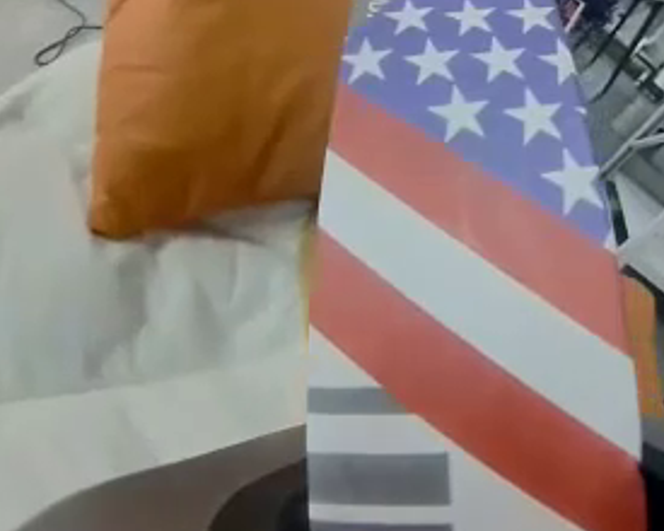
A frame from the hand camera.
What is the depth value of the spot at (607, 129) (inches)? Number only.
42.7

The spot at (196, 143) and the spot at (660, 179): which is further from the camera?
spot at (660, 179)

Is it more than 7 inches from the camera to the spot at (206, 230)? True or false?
true

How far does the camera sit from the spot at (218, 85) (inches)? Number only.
12.7

